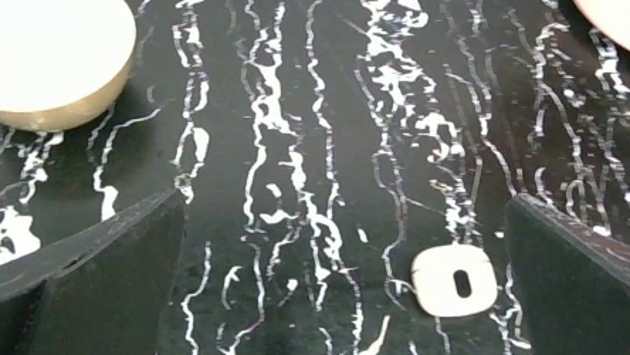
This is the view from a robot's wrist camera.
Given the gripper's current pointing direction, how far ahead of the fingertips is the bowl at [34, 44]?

207 mm

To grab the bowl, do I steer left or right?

Left

